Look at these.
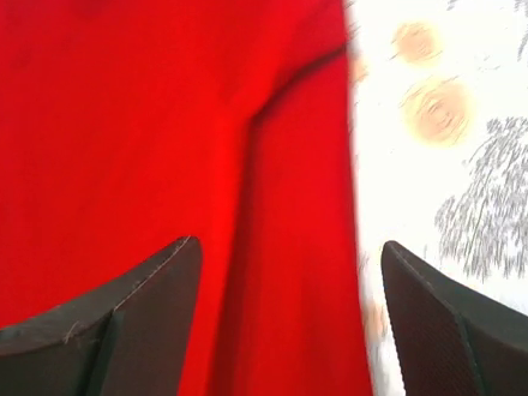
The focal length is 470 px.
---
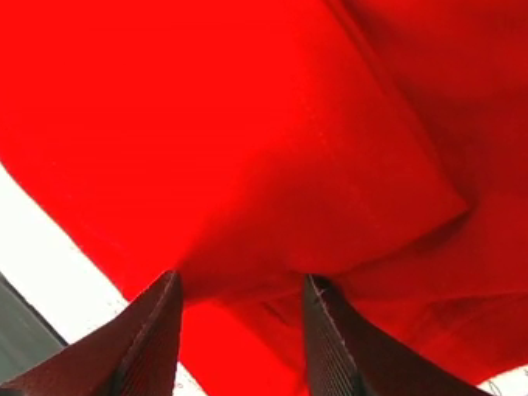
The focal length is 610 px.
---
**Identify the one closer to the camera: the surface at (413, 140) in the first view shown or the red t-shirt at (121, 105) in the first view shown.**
surface at (413, 140) in the first view shown

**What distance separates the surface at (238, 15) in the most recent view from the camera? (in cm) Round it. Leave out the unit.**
12

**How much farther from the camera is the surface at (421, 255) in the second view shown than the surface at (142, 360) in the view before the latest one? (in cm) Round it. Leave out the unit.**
3

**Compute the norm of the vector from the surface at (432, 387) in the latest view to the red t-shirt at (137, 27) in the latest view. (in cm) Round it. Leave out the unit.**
9

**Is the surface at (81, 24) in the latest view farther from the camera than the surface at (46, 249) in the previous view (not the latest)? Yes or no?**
No.

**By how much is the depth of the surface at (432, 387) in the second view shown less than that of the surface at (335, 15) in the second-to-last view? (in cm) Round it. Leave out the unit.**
19

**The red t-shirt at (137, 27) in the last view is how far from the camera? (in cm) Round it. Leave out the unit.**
13

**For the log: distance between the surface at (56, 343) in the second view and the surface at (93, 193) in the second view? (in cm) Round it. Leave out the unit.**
17

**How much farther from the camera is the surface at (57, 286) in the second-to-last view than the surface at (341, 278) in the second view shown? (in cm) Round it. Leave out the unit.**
15

